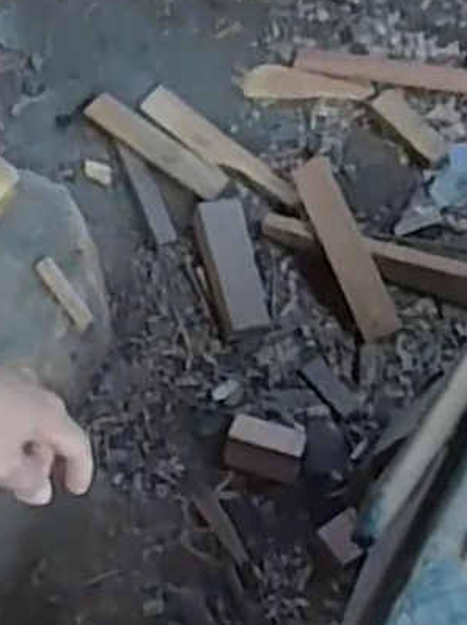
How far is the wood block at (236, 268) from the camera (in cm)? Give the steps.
Edge pixels: (212, 200), (248, 333)
Actual span ~ 19.9 cm
Span in pixels = sqrt((248 - 212)**2 + (333 - 200)**2) = 138 px
Focal length ~ 1000 px
Distance = focal length * actual span / span in pixels = 1000 * 19.9 / 138 = 144.2 cm
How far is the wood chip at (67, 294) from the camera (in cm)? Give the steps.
Edge pixels: (39, 260), (89, 327)
Actual span ~ 10.6 cm
Span in pixels = sqrt((89 - 39)**2 + (327 - 260)**2) = 84 px
Distance = focal length * actual span / span in pixels = 1000 * 10.6 / 84 = 126.2 cm
